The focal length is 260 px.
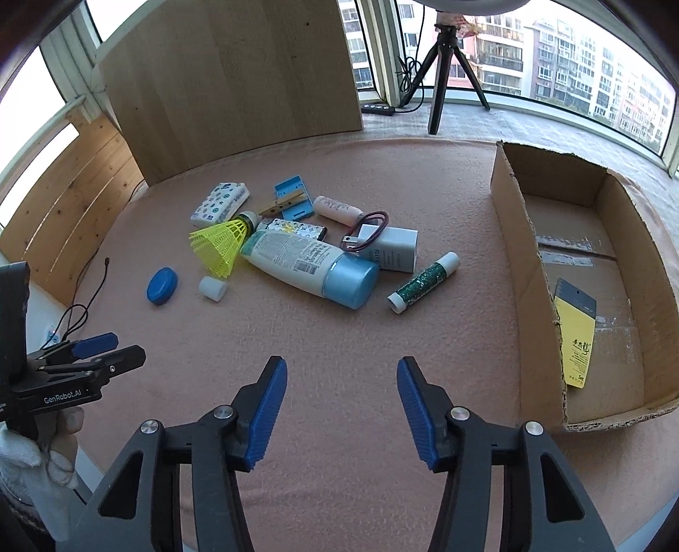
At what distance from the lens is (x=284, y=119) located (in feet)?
1.198

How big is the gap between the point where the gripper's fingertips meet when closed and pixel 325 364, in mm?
69

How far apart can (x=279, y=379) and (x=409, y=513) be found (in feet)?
0.444

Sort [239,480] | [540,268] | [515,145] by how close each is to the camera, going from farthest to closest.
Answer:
[515,145]
[239,480]
[540,268]

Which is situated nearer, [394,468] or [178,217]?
[394,468]

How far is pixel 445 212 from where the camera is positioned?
0.796 feet

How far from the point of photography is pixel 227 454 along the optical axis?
6.1 centimetres

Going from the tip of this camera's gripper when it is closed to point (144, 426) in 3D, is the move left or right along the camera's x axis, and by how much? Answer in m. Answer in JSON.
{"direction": "left", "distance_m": 0.066}

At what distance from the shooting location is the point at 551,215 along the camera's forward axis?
0.681 ft

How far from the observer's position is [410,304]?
19.5 cm

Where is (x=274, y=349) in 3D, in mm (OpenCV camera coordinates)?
(-55, 45, 210)

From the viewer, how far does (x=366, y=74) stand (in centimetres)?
39.7

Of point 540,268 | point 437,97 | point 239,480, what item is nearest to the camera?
point 540,268

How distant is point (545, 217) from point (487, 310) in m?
0.141

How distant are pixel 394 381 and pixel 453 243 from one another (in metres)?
0.134

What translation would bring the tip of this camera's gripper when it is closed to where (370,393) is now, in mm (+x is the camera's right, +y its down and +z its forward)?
(20, 34, 48)

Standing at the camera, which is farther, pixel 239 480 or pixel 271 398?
pixel 239 480

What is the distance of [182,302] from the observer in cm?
26.2

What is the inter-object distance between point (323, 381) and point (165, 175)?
0.604 metres

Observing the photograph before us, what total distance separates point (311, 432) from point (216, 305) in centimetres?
15.9

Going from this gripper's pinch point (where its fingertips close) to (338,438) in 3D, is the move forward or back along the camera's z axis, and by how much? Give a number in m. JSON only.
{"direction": "forward", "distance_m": 0.036}

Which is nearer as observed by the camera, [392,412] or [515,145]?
[392,412]

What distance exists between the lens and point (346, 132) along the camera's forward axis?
37.3 centimetres

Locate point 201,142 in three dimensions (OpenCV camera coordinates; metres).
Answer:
(-0.279, -0.306, 0.407)

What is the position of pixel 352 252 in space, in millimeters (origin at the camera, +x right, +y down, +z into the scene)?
(9, -35, 215)

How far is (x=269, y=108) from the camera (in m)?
0.349

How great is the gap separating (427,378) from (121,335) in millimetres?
378
